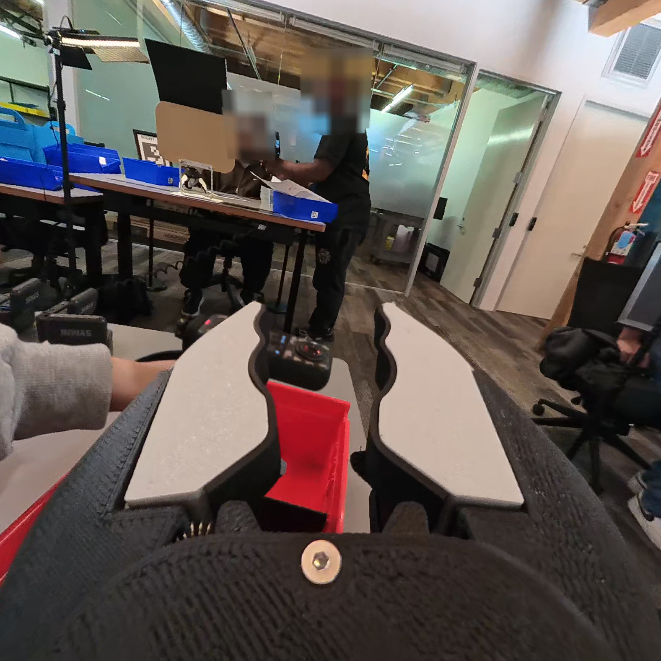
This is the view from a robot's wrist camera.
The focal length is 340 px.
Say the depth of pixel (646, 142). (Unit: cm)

Pixel (646, 142) sits about 257.0 cm away.

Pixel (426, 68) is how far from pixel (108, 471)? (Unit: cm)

About 437.7 cm.

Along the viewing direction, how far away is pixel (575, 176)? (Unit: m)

That's 3.853 m.

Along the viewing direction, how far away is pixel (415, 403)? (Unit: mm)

Pixel (415, 403) sits about 83 mm away.

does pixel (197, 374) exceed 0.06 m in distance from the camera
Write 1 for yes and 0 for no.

1

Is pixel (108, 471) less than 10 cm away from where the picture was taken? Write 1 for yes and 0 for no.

1

